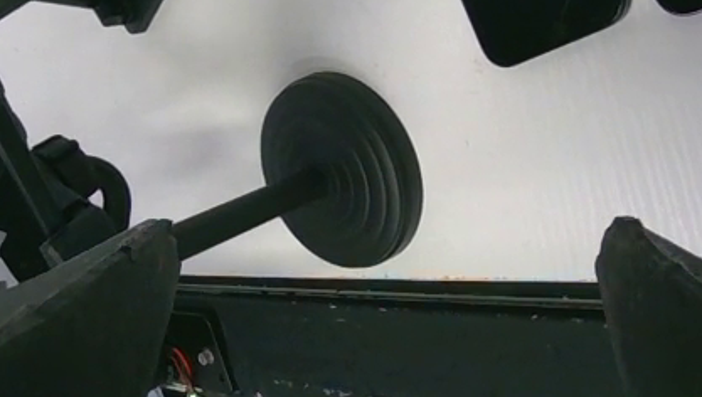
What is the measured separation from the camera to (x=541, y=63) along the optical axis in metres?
0.304

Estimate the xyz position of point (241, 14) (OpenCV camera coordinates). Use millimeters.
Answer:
(-65, -110, 431)

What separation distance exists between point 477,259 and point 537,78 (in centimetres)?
10.5

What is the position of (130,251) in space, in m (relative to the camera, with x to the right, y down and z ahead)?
(-0.036, 0.008, 0.121)

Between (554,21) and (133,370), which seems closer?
(133,370)

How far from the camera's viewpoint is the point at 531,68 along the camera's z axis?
308 mm

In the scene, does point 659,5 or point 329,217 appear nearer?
point 659,5

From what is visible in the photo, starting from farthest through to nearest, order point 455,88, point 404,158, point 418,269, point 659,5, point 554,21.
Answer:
point 418,269 > point 404,158 > point 455,88 > point 554,21 > point 659,5

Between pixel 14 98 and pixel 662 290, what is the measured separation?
70.6 cm

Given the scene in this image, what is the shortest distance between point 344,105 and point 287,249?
0.438 ft

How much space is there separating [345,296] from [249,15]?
18.2cm

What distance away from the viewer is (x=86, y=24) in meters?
0.565

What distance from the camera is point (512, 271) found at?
35.6 cm

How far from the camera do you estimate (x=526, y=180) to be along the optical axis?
13.06 inches

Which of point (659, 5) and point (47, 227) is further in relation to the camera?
point (47, 227)

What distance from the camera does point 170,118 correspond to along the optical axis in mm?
527

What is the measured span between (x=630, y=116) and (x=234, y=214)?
192 mm

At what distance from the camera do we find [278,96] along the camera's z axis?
0.419m

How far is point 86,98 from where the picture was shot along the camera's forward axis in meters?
0.607

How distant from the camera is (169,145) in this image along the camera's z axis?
0.539 meters

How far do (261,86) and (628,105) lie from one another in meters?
0.231

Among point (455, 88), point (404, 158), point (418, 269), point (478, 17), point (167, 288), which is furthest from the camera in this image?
point (418, 269)

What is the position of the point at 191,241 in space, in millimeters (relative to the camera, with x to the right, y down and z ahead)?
(-74, 19, 349)
